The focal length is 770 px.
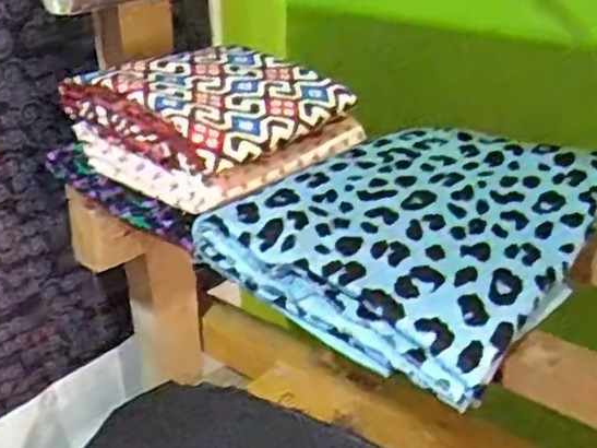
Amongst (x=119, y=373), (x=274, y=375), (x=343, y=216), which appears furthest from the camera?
(x=119, y=373)

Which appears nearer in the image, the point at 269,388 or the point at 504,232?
the point at 504,232

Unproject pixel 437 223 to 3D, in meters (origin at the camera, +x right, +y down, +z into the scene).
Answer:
(0.091, 0.000, 0.506)

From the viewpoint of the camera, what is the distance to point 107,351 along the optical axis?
83.4 centimetres

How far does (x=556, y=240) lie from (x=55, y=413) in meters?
0.545

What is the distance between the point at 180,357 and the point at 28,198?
221 millimetres

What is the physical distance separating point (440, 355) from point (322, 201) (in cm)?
14.7

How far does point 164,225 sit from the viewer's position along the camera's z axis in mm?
542

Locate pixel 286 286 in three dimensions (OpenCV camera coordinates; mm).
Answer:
(-7, 37, 456)

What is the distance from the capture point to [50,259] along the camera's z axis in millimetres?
729

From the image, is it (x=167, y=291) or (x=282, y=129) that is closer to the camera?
(x=282, y=129)

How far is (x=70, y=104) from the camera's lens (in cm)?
57.1

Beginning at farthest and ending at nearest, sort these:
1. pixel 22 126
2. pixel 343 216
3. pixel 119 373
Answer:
pixel 119 373 → pixel 22 126 → pixel 343 216

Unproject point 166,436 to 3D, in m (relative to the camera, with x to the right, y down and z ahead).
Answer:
(-0.122, 0.196, 0.704)

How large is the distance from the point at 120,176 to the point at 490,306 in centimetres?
28.1

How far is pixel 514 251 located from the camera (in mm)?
489

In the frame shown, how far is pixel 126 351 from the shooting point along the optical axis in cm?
86.0

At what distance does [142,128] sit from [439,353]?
0.254m

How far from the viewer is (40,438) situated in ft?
2.587

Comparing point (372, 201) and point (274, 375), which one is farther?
point (274, 375)

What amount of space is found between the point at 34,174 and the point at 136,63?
0.549ft

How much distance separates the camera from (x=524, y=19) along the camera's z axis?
73.2 cm

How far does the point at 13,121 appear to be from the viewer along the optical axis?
0.661m
